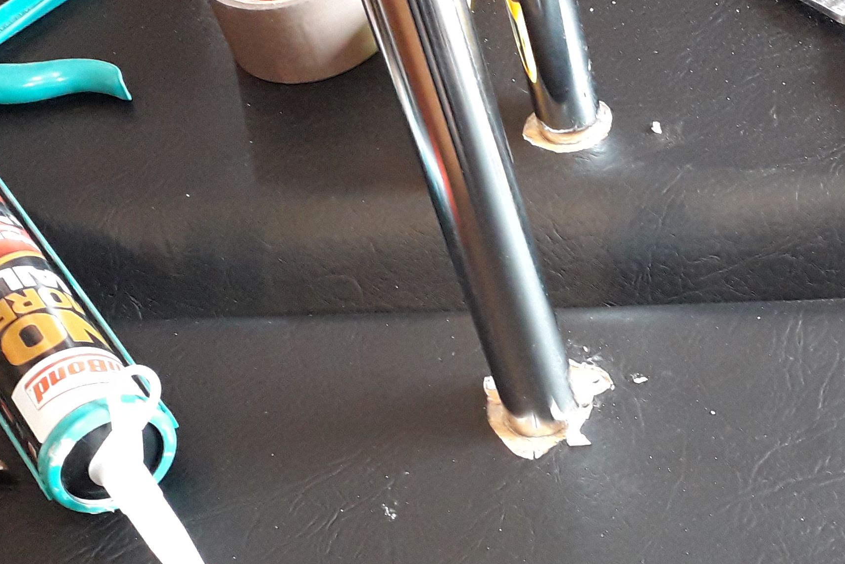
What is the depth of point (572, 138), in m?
0.742
